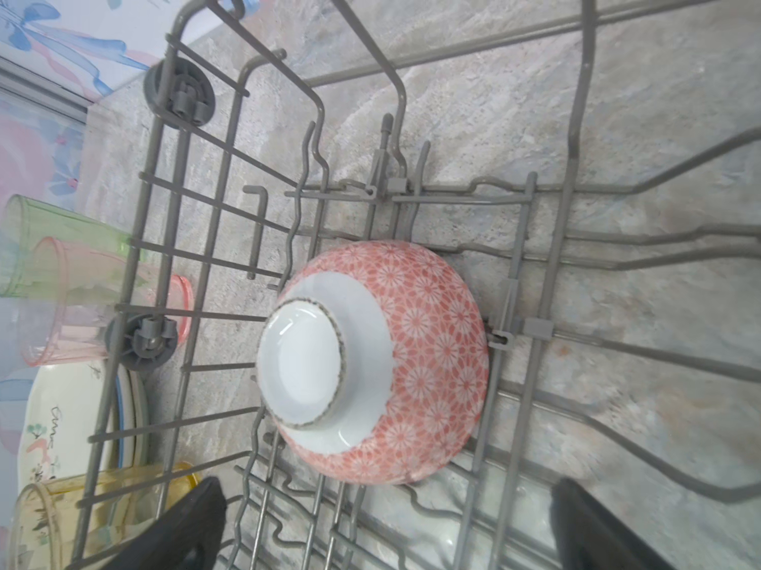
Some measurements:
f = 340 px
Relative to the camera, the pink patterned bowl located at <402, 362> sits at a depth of 13 cm.
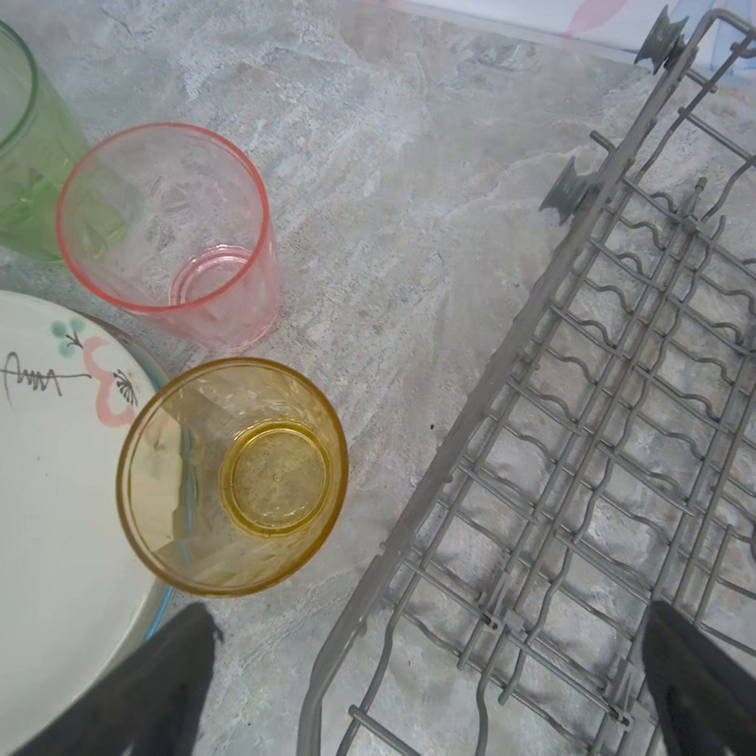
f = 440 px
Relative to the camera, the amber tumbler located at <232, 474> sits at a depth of 25 cm.
